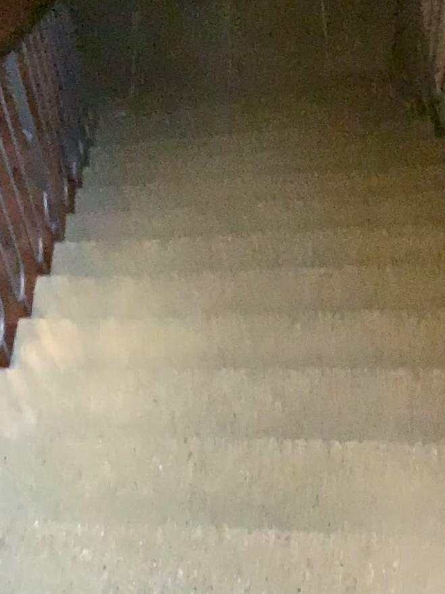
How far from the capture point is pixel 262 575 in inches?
83.5

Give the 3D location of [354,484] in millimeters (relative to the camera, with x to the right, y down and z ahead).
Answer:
(288, 409, 2392)

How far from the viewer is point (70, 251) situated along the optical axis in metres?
3.79

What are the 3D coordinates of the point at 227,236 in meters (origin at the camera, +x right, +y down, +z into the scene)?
(0.02, -0.22, 3.81)

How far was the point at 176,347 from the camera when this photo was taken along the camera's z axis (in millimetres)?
3054

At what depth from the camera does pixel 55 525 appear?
2.31 metres

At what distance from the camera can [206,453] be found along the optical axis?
2537 millimetres

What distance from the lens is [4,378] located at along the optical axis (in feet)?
9.57

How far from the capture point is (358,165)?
437 cm

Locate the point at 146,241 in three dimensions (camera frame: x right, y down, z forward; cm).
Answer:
(-27, -20, 383)

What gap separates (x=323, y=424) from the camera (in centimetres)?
262

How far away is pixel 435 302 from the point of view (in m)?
3.18
